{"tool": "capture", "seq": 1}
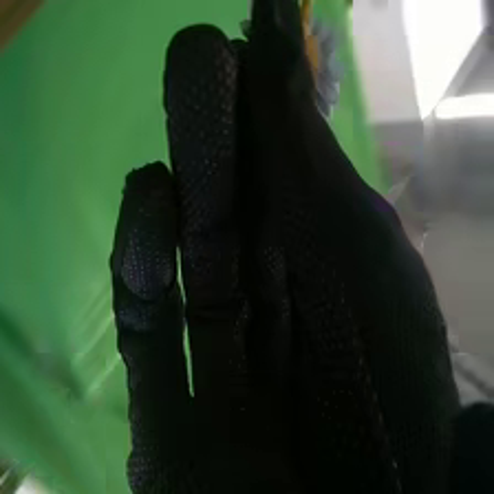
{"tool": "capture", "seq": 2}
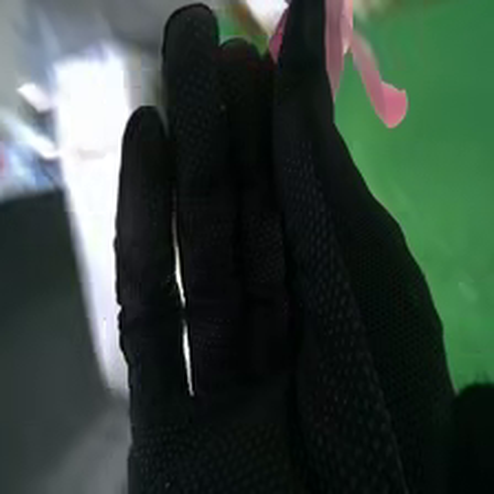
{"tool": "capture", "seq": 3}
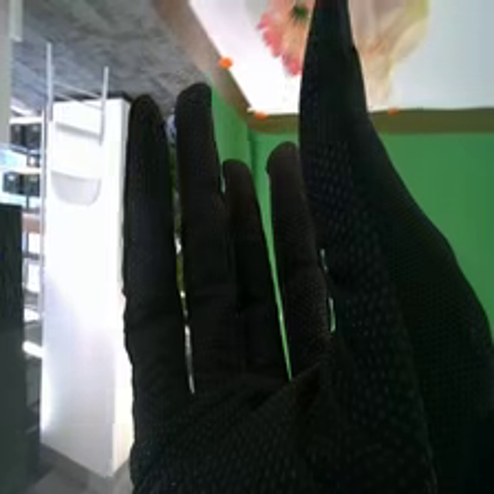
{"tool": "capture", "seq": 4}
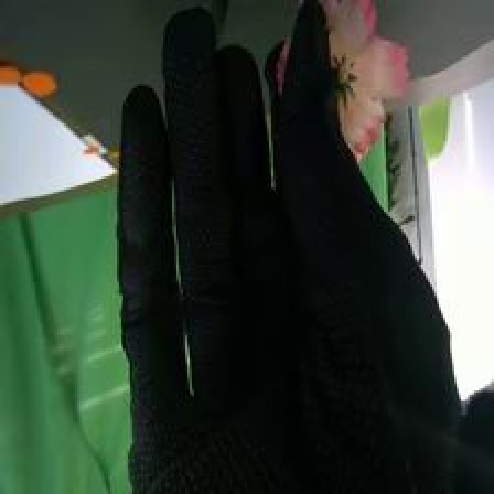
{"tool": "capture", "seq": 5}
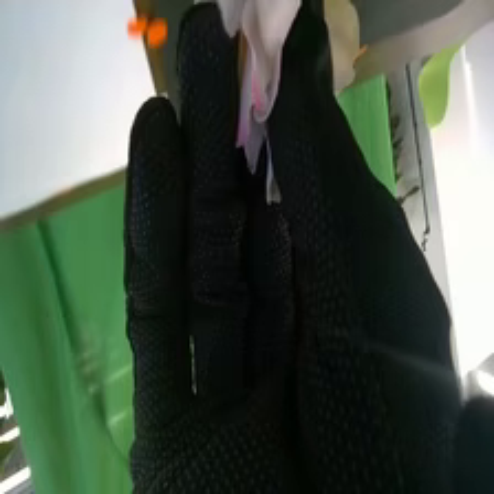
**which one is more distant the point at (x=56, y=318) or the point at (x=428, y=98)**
The point at (x=428, y=98)

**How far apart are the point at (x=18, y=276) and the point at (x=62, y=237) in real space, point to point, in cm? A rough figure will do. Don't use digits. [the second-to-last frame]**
Twenty centimetres

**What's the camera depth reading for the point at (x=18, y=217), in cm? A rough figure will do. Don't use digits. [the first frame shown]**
Thirty centimetres

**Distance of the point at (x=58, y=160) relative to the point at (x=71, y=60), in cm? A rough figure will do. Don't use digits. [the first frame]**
Seven centimetres

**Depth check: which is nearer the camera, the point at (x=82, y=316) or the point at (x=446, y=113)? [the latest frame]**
The point at (x=82, y=316)

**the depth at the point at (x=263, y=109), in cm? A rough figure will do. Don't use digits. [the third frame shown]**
Thirty centimetres

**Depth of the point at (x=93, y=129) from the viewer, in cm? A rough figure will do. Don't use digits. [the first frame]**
Thirty-three centimetres

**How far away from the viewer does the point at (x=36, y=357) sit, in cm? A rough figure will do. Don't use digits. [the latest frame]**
One hundred six centimetres

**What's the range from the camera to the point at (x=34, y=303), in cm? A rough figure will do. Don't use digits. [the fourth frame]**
One hundred four centimetres

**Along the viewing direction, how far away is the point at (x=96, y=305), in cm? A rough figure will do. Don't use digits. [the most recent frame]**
One hundred nine centimetres

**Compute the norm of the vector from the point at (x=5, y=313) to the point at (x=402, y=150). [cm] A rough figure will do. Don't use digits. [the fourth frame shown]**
Three hundred twenty-six centimetres

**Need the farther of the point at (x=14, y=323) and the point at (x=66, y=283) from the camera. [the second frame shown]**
The point at (x=66, y=283)

